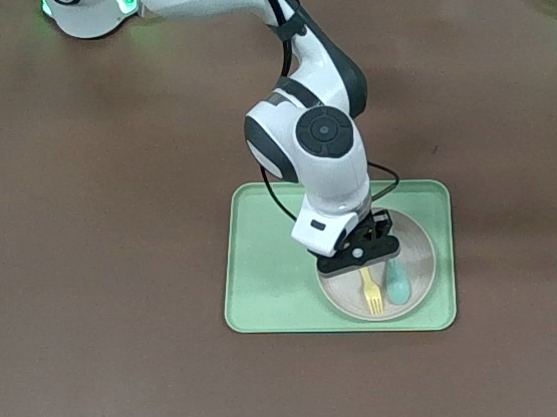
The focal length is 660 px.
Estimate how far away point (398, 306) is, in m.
1.087
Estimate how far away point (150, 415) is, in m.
1.049
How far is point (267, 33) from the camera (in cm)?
129.4
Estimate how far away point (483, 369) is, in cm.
106.2
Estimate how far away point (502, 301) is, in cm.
110.1
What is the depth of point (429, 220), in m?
1.151
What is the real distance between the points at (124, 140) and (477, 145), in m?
0.650
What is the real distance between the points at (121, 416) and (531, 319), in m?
0.678
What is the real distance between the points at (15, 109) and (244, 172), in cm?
46.3
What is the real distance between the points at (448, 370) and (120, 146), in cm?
71.3
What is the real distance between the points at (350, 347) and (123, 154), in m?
0.550
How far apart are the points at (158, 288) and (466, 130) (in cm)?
61.7
